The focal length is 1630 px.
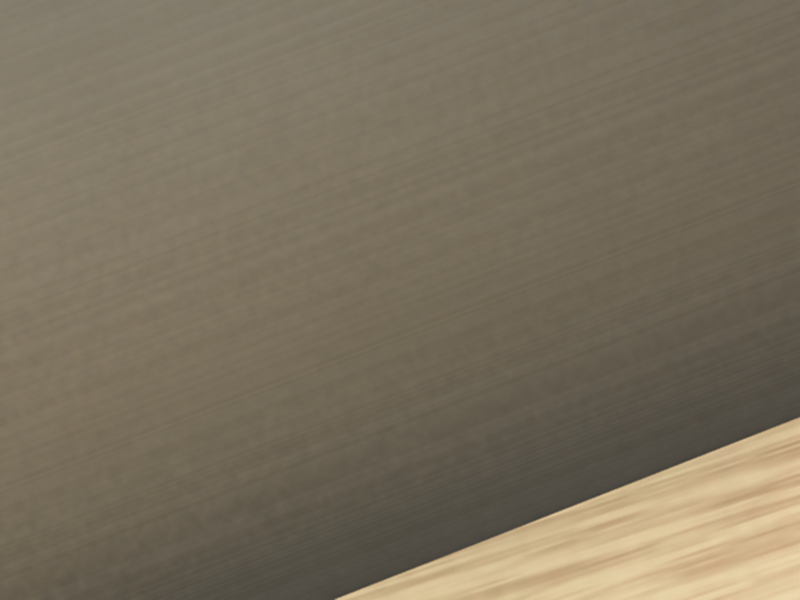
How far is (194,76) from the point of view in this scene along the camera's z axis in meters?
0.313

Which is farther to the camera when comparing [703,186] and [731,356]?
[731,356]

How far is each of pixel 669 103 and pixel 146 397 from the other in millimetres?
128

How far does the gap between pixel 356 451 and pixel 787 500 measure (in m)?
0.103

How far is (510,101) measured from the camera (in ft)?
1.096

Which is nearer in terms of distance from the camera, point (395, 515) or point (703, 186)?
point (703, 186)

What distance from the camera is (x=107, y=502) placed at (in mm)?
366

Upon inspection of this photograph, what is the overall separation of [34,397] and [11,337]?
1.6 cm

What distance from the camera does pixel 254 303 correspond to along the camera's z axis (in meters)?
0.346

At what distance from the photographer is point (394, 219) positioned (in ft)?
1.125

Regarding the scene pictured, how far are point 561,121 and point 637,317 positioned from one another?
0.058 meters

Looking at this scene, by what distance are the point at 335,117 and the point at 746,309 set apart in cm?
11.6

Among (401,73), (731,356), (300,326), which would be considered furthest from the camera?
(731,356)

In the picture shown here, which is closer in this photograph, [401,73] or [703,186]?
[401,73]

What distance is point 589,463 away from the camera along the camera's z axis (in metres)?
0.397

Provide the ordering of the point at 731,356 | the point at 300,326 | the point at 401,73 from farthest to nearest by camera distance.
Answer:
the point at 731,356 → the point at 300,326 → the point at 401,73

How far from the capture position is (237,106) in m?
0.319

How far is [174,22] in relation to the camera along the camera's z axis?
30.6 centimetres

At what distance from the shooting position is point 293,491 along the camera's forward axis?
37.8 centimetres

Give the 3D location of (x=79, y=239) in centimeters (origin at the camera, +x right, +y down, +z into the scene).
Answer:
(-6.4, -1.2, 32.7)

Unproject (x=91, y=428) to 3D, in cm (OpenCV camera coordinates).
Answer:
(-6.7, 2.8, 35.4)

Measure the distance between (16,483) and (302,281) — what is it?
0.255 feet

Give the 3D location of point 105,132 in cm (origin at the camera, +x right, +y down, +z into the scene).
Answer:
(-5.7, -3.2, 31.5)
